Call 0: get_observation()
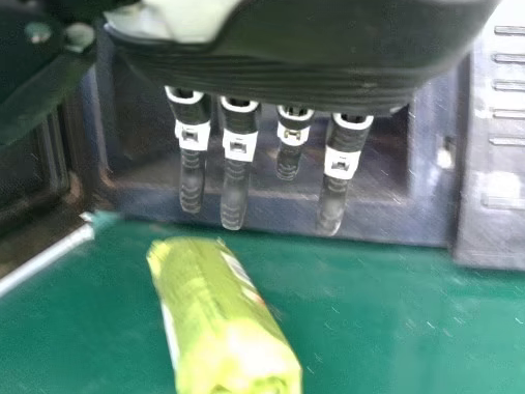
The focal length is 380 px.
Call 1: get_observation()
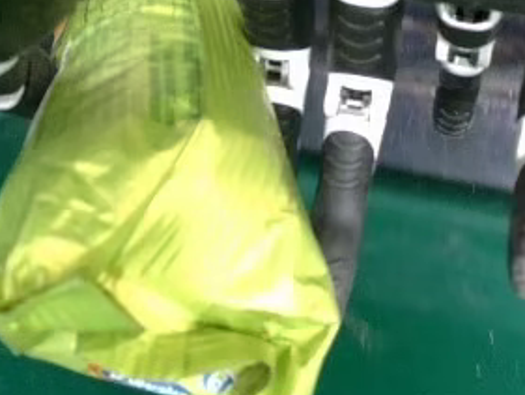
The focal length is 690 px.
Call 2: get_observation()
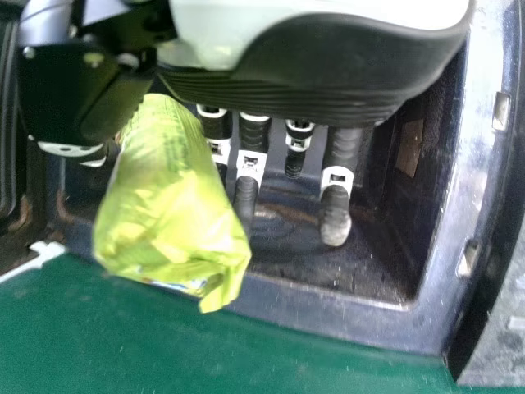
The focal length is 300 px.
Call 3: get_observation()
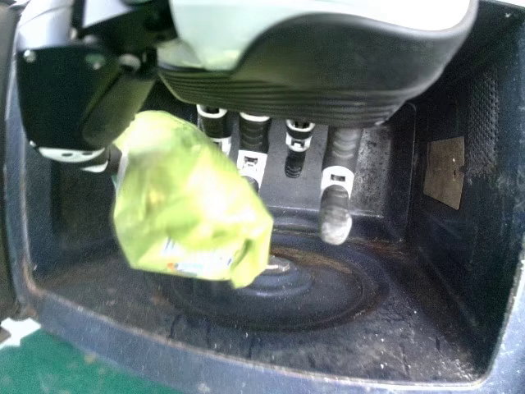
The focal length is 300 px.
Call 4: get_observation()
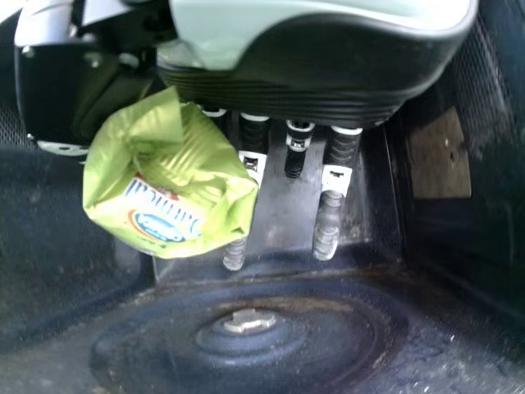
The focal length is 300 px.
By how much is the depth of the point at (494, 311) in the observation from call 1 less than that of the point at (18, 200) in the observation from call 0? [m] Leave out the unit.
0.085
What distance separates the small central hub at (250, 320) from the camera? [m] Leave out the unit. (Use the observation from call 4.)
0.205
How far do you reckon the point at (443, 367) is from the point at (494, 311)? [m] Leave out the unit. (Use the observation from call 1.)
0.034
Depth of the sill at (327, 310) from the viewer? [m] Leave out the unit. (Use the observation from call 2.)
0.191
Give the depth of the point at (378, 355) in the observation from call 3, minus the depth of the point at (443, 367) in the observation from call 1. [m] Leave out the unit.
-0.029
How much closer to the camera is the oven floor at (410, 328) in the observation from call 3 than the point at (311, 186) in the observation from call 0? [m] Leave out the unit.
0.156
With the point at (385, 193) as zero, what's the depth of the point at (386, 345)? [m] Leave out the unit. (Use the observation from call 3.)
-0.253
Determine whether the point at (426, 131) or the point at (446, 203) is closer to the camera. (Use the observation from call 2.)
point at (446, 203)
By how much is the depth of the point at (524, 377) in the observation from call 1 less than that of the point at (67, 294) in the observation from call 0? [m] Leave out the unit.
0.091
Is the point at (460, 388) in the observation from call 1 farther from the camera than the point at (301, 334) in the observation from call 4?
no
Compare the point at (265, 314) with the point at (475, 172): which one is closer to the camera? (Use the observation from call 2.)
point at (475, 172)
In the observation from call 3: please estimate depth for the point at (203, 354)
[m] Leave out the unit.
0.143
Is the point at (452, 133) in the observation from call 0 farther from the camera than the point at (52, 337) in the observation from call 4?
yes
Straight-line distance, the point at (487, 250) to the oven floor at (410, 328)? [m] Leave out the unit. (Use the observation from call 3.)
0.073
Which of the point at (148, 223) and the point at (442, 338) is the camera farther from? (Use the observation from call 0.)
point at (148, 223)
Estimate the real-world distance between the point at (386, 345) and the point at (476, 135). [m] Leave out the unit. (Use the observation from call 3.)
0.148
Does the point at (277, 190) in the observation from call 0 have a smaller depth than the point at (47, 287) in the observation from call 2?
no
